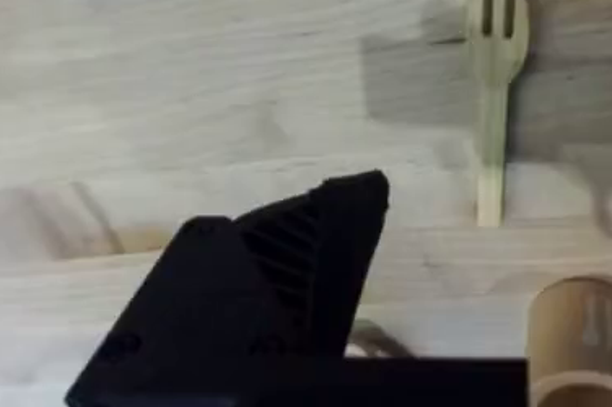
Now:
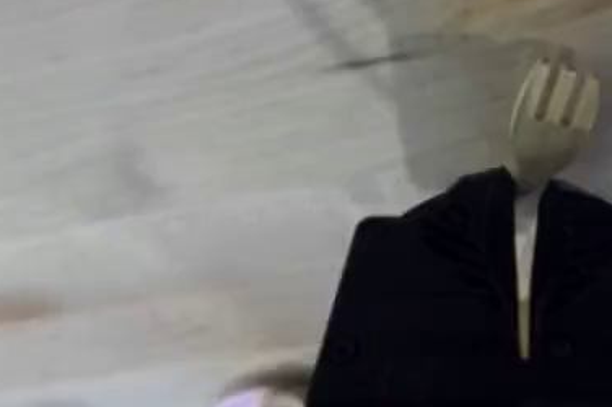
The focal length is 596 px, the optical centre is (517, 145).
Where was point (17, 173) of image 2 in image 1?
[182, 113]
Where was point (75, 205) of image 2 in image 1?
[218, 147]
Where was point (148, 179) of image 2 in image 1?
[280, 128]
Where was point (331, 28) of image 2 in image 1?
[446, 8]
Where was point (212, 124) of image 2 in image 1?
[340, 83]
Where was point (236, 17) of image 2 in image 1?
out of view
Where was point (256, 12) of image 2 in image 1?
out of view
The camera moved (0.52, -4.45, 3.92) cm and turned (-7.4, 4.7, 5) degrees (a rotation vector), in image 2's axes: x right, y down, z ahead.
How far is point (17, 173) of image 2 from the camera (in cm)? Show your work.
Match in image 1: (182, 113)
Lens distortion: small
With the camera's turn undone = (182, 113) rotated by (7.4, -4.7, -5) degrees = (104, 65)
Shift in y = 65 - 173 = -108 px
Pixels from centre = 65 - 145 = -80 px
Depth = (focal length * move down - pixels from centre * move ahead) / shift = (596 * (-4.45) - (-80) * 3.92) / (-108) = (-2652.2 - (-313.6)) / (-108) = -2338.6 / (-108) = 21.7 cm
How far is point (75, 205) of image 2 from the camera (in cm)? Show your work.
Match in image 1: (218, 147)
Lens distortion: small
With the camera's turn undone = (218, 147) rotated by (7.4, -4.7, -5) degrees = (150, 98)
Shift in y = 98 - 205 = -107 px
Pixels from centre = 98 - 145 = -47 px
Depth = (focal length * move down - pixels from centre * move ahead) / shift = (596 * (-4.45) - (-47) * 3.92) / (-107) = (-2652.2 - (-184.24)) / (-107) = -2467.96 / (-107) = 23.1 cm
